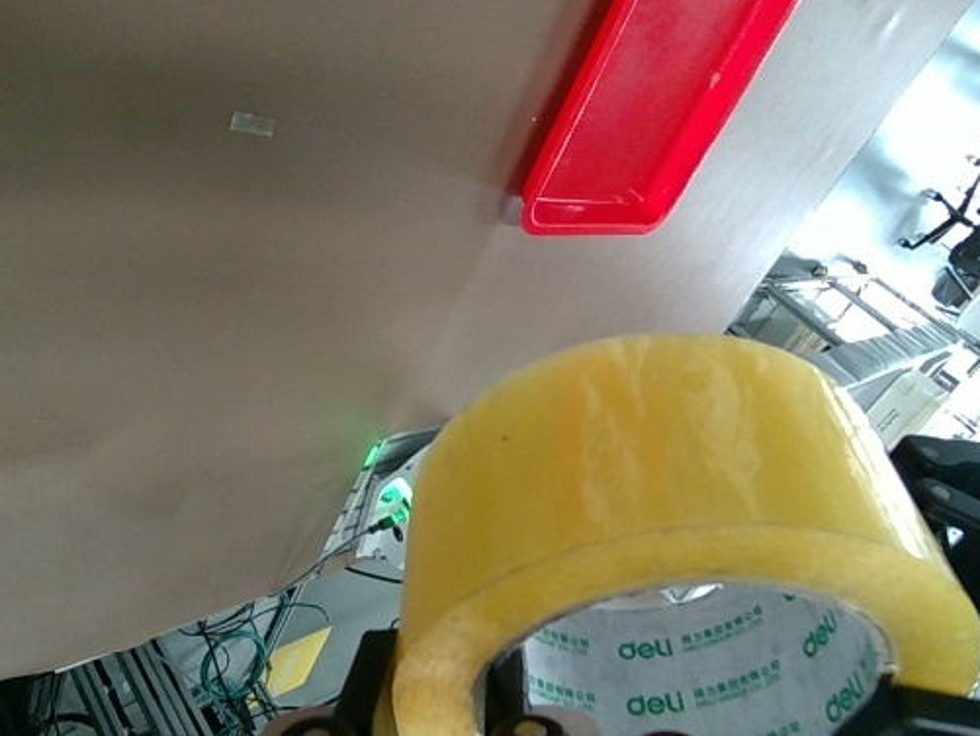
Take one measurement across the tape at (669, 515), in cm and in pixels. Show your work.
Actual size ≈ 8.7 cm
Opposite edges: (408, 564), (948, 567)
Apparent size = √((948 - 408)² + (567 - 564)²) = 540 px
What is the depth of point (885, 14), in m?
1.006
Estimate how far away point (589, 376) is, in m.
0.130
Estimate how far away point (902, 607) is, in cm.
11.8
